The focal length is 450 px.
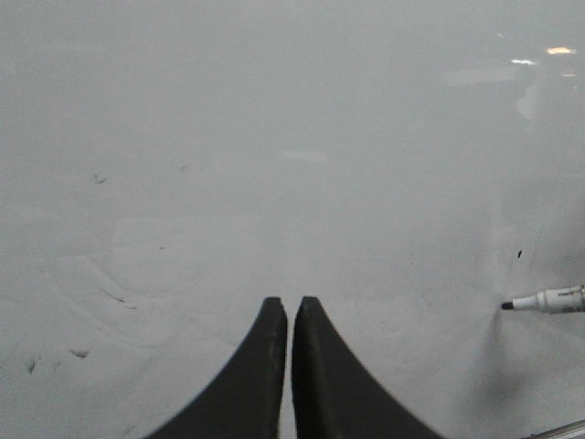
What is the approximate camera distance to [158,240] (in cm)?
19.0

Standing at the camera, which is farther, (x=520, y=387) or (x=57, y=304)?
(x=520, y=387)

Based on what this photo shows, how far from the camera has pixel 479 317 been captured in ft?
0.939

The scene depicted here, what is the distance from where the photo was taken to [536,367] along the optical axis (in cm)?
32.7

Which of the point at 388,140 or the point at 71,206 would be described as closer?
the point at 71,206

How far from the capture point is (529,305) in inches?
11.03

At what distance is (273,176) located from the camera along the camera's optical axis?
0.669 ft

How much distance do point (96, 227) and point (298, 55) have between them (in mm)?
110

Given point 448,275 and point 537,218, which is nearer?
point 448,275

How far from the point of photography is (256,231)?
0.207 m

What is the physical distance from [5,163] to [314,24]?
13.2 cm

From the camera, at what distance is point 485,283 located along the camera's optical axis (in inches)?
11.03

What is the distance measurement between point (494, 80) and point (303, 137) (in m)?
0.115

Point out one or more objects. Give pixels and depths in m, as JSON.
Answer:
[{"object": "whiteboard", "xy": [275, 137], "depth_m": 0.200}]

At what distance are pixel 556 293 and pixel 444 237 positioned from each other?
80mm

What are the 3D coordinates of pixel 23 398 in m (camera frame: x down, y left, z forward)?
(0.079, 0.109, 0.183)

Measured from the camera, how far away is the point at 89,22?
0.161 meters

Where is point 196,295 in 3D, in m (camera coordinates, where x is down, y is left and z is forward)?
(0.042, 0.044, 0.203)
